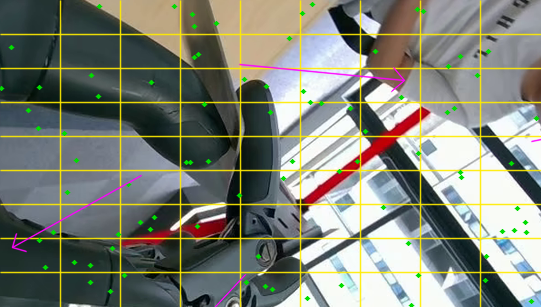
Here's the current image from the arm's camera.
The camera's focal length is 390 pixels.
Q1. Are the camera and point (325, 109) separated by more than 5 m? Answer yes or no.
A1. No.

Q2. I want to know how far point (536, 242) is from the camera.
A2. Estimated at 3.23 m.

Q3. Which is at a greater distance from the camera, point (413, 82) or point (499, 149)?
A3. That would be point (499, 149).

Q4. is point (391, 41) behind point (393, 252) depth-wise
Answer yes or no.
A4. No.

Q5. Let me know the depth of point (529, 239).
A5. Estimated at 3.25 m.

